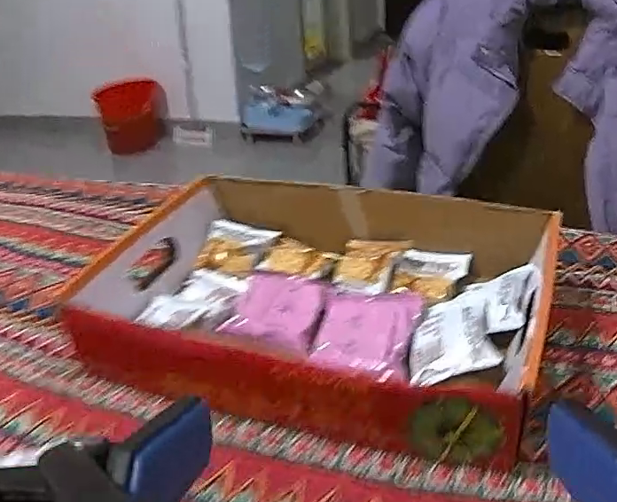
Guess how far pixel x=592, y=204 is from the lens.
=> That's 41.3in.
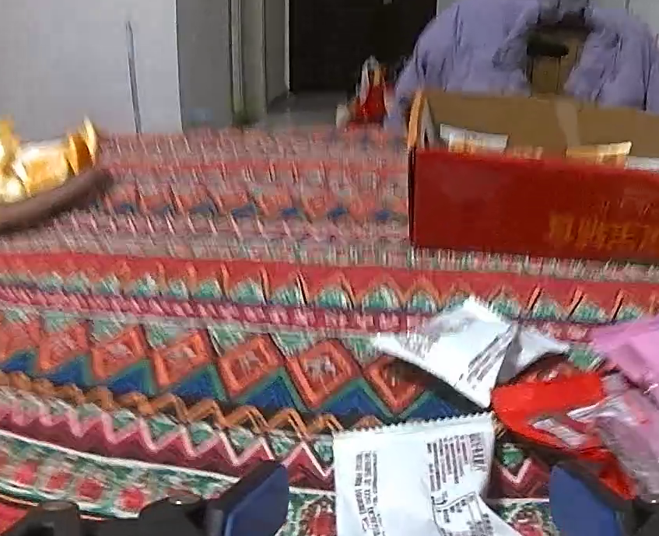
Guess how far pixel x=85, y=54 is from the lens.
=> That's 102.3in.
